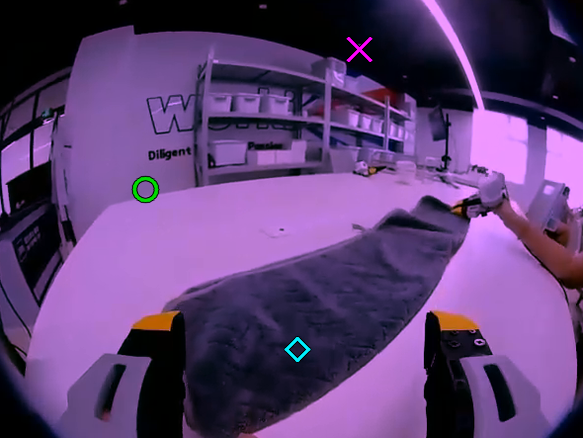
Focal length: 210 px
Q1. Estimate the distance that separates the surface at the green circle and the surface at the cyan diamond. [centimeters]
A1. 256.1 cm.

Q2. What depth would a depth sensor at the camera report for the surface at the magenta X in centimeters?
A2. 248.0 cm.

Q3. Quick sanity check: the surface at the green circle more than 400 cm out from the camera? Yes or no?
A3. No.

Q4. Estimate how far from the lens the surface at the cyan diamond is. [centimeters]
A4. 14.5 cm.

